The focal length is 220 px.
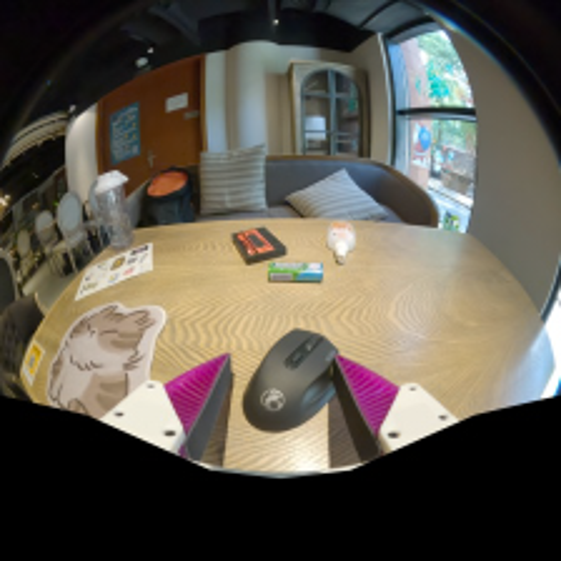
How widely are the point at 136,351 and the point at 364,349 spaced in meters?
0.285

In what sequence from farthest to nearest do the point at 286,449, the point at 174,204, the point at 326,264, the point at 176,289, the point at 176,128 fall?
the point at 176,128
the point at 174,204
the point at 326,264
the point at 176,289
the point at 286,449

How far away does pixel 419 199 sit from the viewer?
3.205 feet

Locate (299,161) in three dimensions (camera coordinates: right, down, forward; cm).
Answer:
(11.7, -75.5, 125.7)

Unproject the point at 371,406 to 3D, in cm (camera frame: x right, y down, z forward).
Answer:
(4.4, 6.2, 8.6)

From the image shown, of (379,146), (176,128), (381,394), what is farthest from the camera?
(176,128)

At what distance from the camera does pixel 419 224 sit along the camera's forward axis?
101.2cm

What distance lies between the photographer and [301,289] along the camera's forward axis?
329 millimetres

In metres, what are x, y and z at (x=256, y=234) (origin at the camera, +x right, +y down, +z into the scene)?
(-0.052, -0.097, 0.461)

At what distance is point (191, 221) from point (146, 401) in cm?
129.3

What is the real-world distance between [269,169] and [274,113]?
1458 millimetres

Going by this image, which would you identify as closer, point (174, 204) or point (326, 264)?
point (326, 264)

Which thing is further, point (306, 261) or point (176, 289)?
point (306, 261)

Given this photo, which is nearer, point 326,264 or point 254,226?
point 326,264

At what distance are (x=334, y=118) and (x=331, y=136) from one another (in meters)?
0.211

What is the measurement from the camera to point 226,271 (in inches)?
14.74

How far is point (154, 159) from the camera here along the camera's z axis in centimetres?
229.4

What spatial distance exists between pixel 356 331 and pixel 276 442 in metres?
0.162

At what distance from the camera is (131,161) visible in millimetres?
2231

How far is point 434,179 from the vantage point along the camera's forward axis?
1317 millimetres

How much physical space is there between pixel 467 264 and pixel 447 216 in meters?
1.306

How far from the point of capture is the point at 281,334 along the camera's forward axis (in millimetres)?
260

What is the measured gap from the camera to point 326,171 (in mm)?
1284
